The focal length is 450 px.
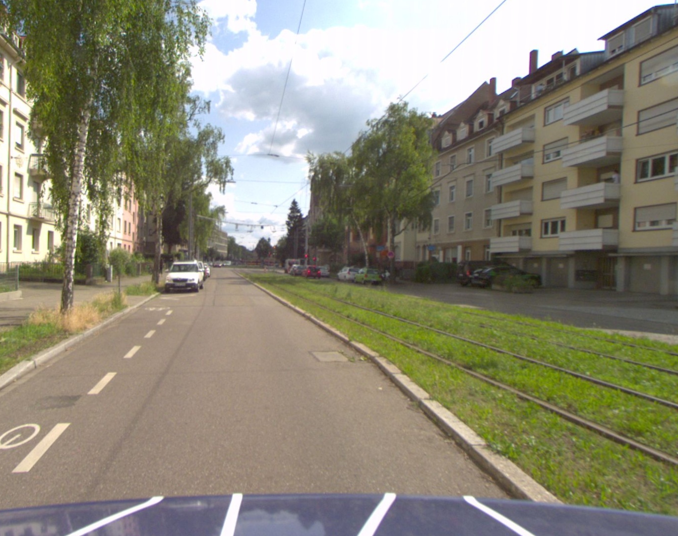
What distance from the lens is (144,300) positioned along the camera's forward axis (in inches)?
679

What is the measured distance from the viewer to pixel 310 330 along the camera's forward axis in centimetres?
1074

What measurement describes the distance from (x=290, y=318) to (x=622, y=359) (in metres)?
7.17

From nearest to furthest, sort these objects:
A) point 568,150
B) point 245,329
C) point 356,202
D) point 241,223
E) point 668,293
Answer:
point 245,329, point 668,293, point 568,150, point 356,202, point 241,223

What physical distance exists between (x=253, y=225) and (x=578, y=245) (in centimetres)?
3851

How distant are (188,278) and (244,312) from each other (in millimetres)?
7433

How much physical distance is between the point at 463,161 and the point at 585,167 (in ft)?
50.2

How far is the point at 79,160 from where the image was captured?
9.10 m

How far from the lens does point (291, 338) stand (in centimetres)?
967

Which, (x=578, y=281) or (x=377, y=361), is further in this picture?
(x=578, y=281)

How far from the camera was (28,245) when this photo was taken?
84.7ft

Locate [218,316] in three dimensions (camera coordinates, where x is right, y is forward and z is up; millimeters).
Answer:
(-3704, 13101, -1454)

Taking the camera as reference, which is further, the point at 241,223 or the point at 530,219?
the point at 241,223

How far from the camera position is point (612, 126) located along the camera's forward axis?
113 ft

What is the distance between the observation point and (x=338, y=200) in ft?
151

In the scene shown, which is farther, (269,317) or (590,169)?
(590,169)

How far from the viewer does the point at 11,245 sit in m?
23.5

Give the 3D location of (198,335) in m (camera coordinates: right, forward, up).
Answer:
(-3.23, 9.75, -1.53)

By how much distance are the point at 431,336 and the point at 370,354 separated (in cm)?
302

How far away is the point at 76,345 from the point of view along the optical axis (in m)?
7.77

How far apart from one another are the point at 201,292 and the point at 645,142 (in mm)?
26779

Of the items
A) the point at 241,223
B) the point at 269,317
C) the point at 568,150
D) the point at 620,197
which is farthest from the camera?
the point at 241,223

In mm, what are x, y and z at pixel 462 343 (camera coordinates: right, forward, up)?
(2393, 10280, -1589)
